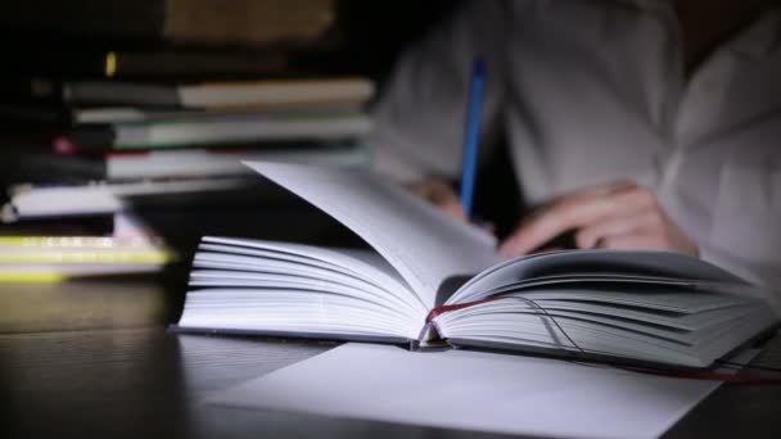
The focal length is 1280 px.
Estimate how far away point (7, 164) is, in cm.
74.0
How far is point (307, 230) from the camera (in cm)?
79.9
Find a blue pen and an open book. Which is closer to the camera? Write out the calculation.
Blue pen: at (472, 135), depth: about 89.3 cm
Open book: at (465, 285), depth: about 55.5 cm
Depths: 55.5 < 89.3
Closer to the camera: open book
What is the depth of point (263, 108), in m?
0.78
